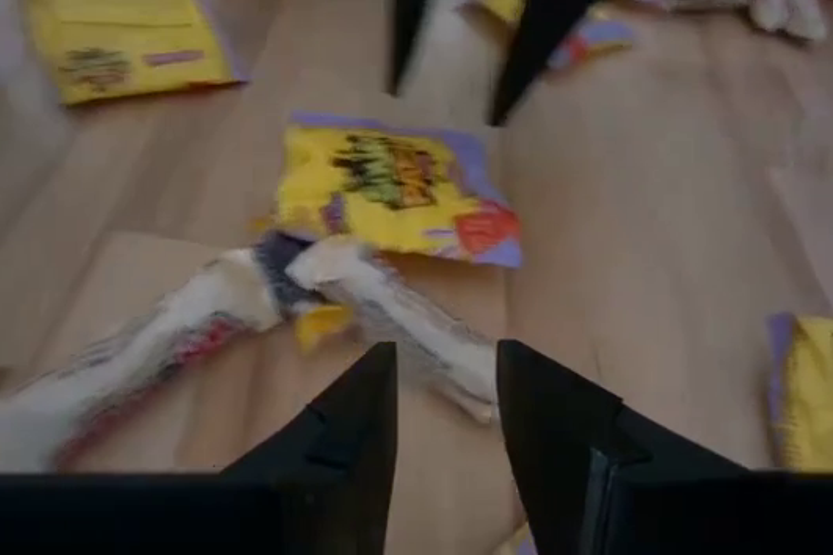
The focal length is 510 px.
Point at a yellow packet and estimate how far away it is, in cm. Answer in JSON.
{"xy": [127, 43], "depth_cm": 20.3}
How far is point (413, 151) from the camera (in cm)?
19.1
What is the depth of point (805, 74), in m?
0.31
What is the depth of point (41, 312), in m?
0.15
